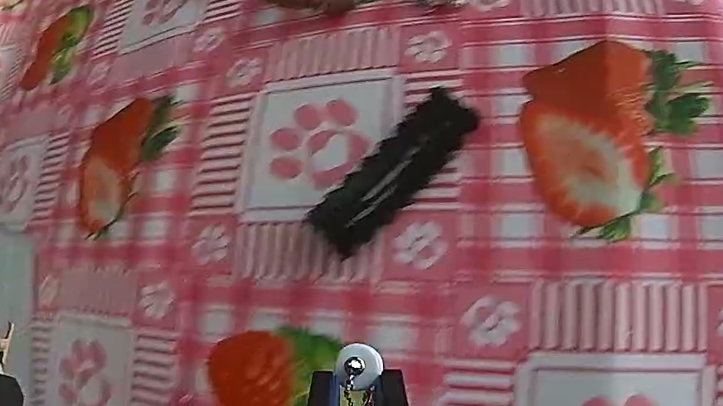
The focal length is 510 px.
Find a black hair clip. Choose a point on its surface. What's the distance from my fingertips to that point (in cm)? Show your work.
Where the fingertips would meet: pixel (356, 400), depth: about 12.9 cm
Black hair clip: pixel (428, 137), depth: about 20.0 cm
Forward = object depth - fingertip depth = 20.0 - 12.9 = 7.1 cm
Right of the fingertips: about 3.0 cm
Down from the fingertips: about -8.6 cm
Straight-line distance = sqrt(forward^2 + right^2 + down^2) = sqrt(7.1^2 + 3.0^2 + (-8.6)^2) = 11.5 cm
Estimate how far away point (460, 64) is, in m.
0.209
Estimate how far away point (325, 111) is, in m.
0.228
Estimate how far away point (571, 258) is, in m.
0.175
